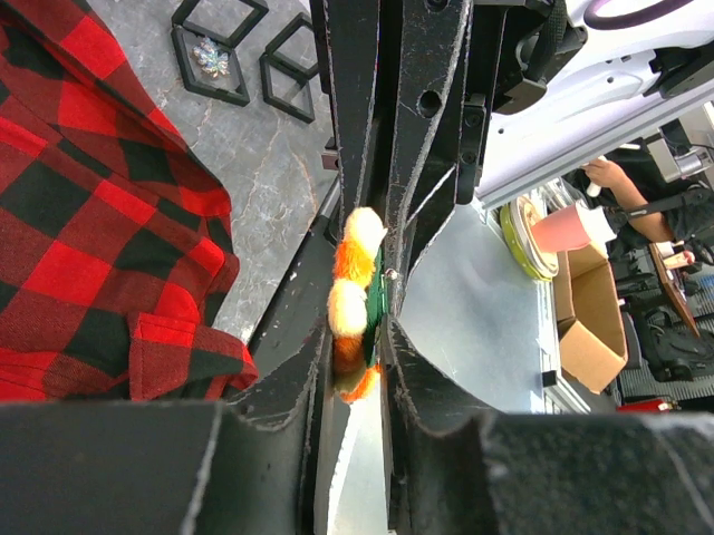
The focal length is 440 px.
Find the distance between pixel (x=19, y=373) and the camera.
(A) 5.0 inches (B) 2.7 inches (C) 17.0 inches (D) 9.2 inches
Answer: (D)
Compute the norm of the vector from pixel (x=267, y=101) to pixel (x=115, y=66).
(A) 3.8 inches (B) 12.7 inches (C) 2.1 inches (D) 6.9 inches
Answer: (D)
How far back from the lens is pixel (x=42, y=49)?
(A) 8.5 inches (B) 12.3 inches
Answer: (B)
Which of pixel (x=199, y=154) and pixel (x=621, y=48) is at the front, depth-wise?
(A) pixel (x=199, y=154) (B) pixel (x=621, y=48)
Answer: (B)
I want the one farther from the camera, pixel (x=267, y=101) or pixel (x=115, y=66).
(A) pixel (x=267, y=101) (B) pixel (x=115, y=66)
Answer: (A)
